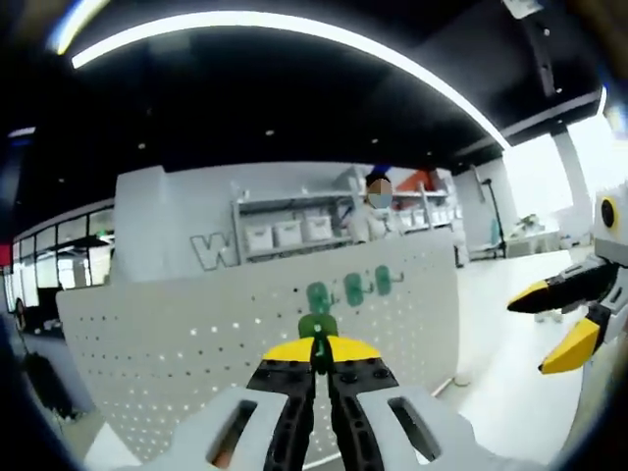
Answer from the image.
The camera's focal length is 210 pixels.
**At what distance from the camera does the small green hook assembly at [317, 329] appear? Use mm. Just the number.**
121

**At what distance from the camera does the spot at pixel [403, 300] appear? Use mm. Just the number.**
298

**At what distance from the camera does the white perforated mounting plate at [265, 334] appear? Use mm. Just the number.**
216

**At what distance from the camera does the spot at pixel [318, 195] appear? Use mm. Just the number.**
2461

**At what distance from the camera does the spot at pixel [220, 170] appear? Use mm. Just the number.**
2544

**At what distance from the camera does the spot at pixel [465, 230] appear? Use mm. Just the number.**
3843

